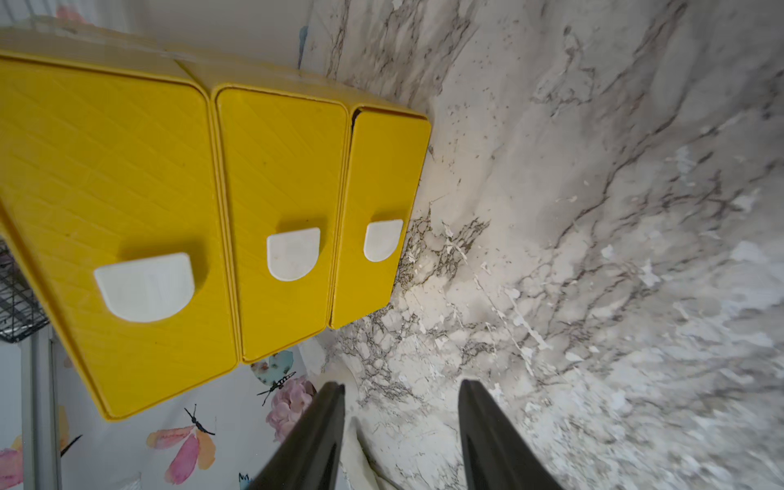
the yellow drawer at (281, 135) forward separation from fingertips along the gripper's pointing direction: 9.7 centimeters.
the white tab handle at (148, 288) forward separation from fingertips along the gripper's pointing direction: 4.8 centimeters.
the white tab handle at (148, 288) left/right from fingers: 12.3 centimeters to the left.
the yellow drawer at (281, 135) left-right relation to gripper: Left.
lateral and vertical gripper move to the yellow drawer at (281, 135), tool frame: 6.3 centimeters to the left, 7.0 centimeters up.
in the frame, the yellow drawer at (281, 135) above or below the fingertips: Above.
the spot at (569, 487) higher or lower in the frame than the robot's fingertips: Lower.
